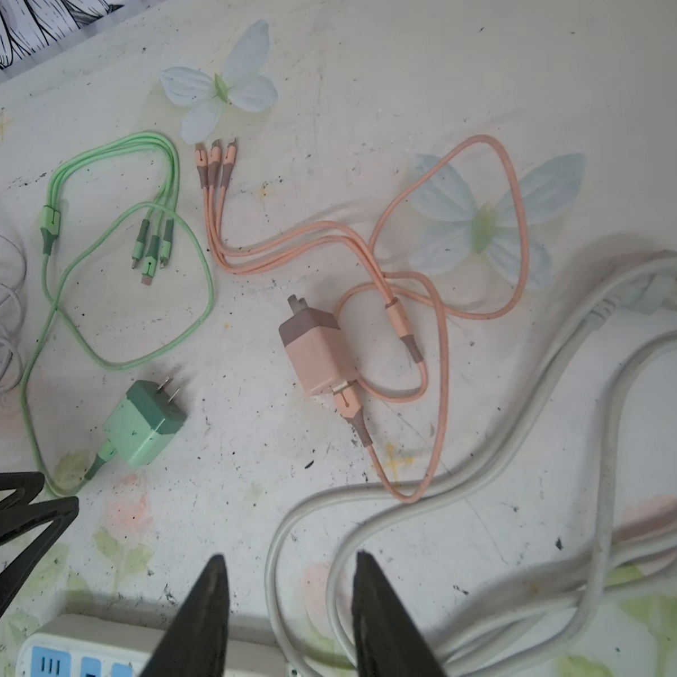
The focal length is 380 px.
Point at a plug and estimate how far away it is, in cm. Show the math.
Pixel: (144, 421)
Edges: (110, 415), (161, 452)
Size in pixels = sqrt((161 - 110)^2 + (452 - 415)^2) = 63 px
Real size: about 4.4 cm
Distance = focal length * real size / size in pixels = 380 * 4.4 / 63 = 26.5 cm
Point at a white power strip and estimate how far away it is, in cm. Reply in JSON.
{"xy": [80, 645], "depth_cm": 25.5}
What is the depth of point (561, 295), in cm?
23.1
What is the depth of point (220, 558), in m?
0.098
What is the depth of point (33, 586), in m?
0.305
